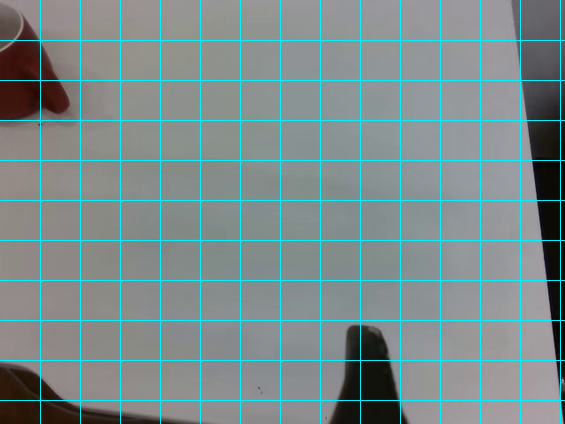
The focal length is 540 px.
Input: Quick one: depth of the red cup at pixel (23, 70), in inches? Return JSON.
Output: {"result_in": 19.8}
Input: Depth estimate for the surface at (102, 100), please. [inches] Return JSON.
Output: {"result_in": 22.9}
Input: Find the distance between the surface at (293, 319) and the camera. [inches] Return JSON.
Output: {"result_in": 18.7}
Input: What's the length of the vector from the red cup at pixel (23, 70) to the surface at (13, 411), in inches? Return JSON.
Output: {"result_in": 11.8}
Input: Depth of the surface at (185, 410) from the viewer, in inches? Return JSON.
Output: {"result_in": 17.2}
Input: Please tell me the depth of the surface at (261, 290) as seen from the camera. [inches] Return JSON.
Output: {"result_in": 19.2}
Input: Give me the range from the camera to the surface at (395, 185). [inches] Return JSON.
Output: {"result_in": 21.5}
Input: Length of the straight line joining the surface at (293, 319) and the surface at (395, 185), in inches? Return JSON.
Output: {"result_in": 6.9}
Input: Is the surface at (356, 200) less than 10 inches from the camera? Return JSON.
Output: {"result": false}
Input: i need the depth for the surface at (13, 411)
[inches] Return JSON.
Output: {"result_in": 16.9}
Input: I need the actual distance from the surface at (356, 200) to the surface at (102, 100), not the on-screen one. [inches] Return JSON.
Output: {"result_in": 11.5}
